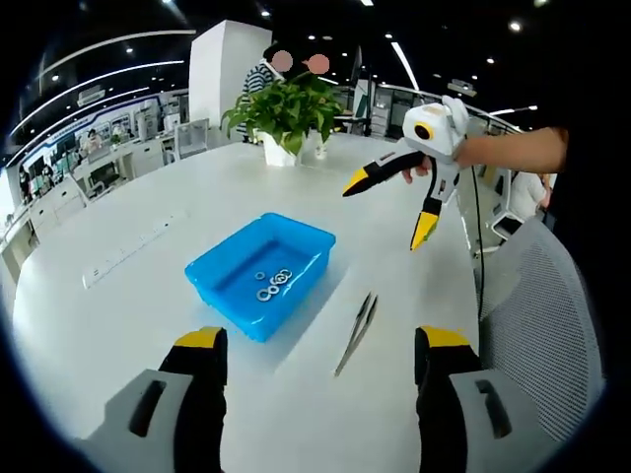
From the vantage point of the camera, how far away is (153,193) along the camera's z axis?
19.50 inches

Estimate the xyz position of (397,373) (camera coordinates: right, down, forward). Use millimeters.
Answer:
(82, 144, 175)

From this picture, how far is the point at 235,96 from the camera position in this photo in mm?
2438

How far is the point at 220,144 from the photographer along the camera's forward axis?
259.2cm

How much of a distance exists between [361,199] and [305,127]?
29.0 centimetres

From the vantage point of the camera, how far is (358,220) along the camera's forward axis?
42.8 centimetres

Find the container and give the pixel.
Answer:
(230, 306)

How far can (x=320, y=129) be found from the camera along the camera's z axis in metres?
0.60

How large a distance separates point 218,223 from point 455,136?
1.405ft

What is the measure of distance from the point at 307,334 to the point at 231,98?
336.9 cm

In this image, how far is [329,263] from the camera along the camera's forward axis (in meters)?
0.31

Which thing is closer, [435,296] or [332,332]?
[332,332]

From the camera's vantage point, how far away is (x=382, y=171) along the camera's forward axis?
27.2 cm

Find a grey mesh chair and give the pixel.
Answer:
(537, 314)

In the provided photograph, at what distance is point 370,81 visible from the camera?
1545mm

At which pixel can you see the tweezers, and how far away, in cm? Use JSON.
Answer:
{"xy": [356, 330], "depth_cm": 22.2}

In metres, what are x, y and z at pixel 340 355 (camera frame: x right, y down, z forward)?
(0.022, 0.124, 0.195)

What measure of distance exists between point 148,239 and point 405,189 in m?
0.70

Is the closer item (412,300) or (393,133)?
(412,300)

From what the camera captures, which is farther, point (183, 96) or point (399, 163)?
point (183, 96)
